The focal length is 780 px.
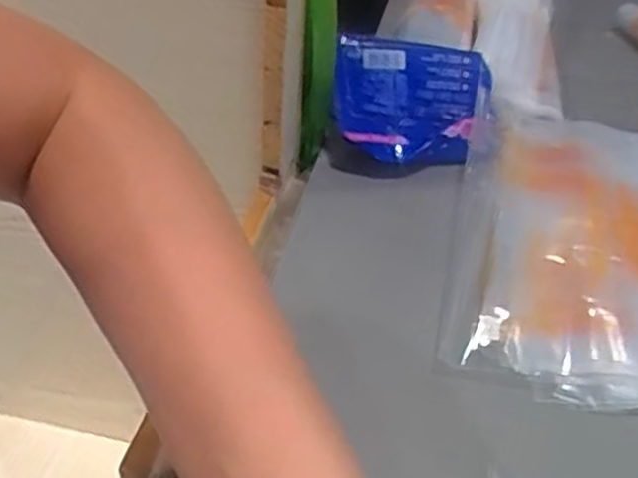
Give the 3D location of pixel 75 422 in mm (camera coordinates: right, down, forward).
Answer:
(-271, 204, 871)

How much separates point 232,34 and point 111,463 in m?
0.52

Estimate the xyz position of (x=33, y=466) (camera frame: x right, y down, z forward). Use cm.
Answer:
(-30.4, 24.3, 83.6)

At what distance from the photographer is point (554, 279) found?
493 mm

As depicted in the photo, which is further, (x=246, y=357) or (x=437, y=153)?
(x=437, y=153)

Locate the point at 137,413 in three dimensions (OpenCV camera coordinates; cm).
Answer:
(-19.4, 18.6, 83.4)

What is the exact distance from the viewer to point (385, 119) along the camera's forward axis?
0.61 meters

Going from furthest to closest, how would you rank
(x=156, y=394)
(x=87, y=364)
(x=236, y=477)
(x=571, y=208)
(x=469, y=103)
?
1. (x=87, y=364)
2. (x=469, y=103)
3. (x=571, y=208)
4. (x=156, y=394)
5. (x=236, y=477)

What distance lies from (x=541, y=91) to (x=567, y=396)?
0.33m

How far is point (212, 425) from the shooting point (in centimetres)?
25.2

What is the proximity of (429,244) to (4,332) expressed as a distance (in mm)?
484

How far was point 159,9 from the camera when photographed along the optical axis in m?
0.60

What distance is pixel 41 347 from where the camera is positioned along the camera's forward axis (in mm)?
808

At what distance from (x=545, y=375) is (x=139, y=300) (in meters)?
0.25

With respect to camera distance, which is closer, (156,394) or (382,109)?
(156,394)

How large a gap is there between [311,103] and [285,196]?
3.73 inches

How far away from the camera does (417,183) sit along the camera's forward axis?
1.990 ft

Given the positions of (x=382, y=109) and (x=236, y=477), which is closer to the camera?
(x=236, y=477)

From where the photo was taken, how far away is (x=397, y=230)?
58.3cm

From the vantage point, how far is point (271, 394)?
0.25 m

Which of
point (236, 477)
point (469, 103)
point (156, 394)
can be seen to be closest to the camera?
point (236, 477)

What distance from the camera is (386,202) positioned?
1.961 feet

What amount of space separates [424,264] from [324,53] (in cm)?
18.2
